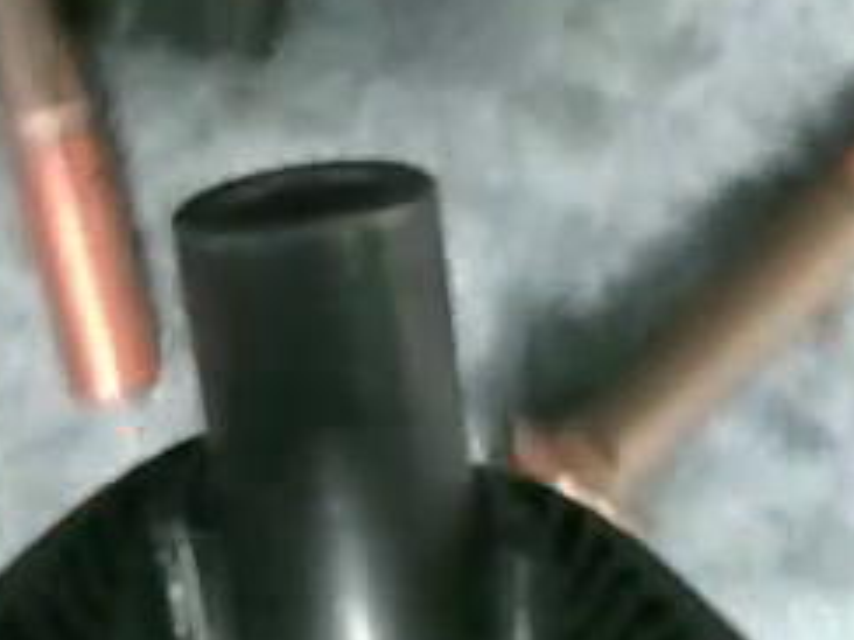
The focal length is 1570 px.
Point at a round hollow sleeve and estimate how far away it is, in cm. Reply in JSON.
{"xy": [344, 498], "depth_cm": 10.5}
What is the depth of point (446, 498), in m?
0.110
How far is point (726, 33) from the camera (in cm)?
15.6
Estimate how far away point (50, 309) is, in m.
0.151
